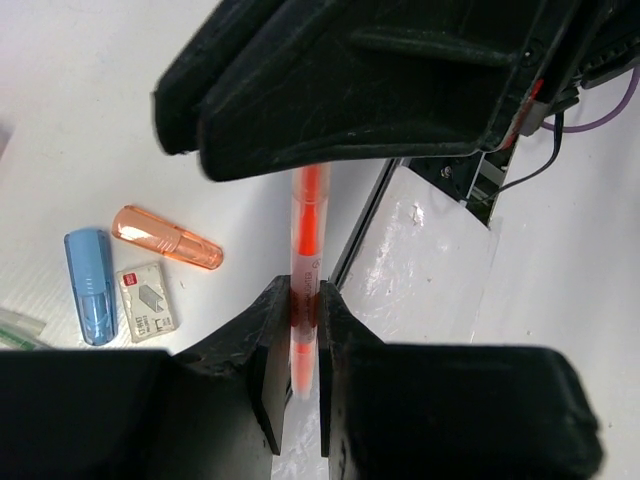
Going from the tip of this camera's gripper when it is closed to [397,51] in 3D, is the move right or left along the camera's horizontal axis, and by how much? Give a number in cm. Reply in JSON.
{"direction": "right", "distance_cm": 2.4}

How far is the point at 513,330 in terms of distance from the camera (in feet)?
1.378

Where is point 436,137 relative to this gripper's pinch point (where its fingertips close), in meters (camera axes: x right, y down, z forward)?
(0.038, -0.046, -0.041)

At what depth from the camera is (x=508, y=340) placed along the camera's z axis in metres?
0.416

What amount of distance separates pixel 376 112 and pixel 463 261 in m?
0.343

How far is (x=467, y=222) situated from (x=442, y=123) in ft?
1.086

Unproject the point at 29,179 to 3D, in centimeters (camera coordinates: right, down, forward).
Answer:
(-21.6, -4.8, 28.8)

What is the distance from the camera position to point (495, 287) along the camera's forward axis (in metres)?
0.421

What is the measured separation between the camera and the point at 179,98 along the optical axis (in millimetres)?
73

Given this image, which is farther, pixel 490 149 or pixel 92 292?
pixel 92 292

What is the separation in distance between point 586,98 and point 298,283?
56.6 centimetres

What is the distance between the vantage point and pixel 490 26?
0.310ft

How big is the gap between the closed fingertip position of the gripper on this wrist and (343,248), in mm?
219

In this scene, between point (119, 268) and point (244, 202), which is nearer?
point (119, 268)

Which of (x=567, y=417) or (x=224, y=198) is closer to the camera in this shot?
(x=567, y=417)

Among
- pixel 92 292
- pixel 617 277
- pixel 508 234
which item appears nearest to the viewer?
pixel 92 292

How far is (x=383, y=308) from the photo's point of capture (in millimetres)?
367

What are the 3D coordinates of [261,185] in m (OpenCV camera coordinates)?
(-0.052, -0.052, 0.349)

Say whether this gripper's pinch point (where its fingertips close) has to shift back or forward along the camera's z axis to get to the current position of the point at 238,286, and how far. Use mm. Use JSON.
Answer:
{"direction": "forward", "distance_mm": 179}

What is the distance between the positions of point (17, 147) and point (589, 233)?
1.956 feet

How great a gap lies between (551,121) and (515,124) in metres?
0.449

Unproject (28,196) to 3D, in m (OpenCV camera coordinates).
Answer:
(-0.215, -0.035, 0.286)

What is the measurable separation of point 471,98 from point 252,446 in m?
0.099

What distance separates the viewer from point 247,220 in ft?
1.114

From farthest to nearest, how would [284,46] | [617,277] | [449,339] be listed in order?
[617,277]
[449,339]
[284,46]

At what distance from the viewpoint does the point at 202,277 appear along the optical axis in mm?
319

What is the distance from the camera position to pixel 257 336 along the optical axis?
0.089m
